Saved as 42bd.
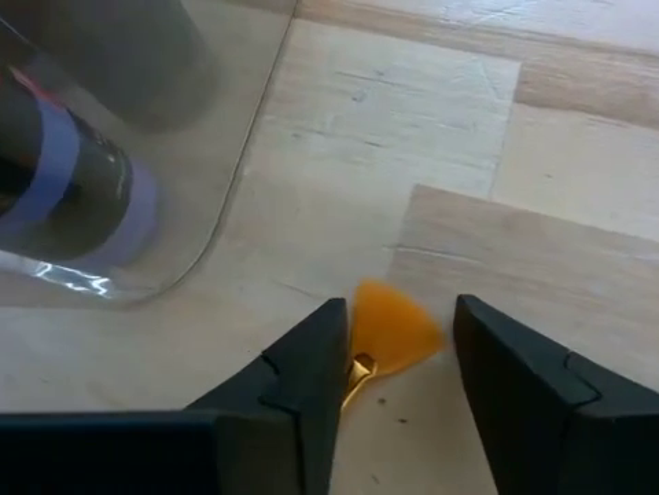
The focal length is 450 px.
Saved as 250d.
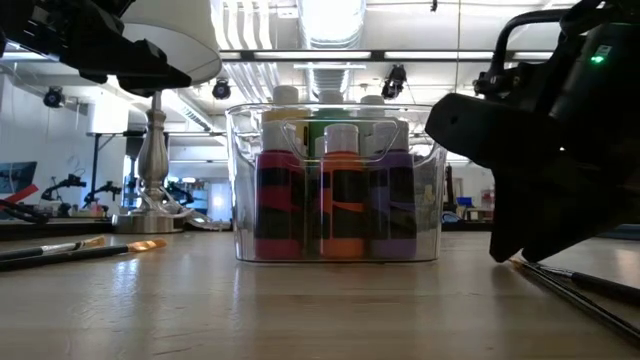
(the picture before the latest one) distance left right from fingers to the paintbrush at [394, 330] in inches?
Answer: 0.2 in left.
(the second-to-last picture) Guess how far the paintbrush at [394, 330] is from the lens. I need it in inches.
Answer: 4.1 in.
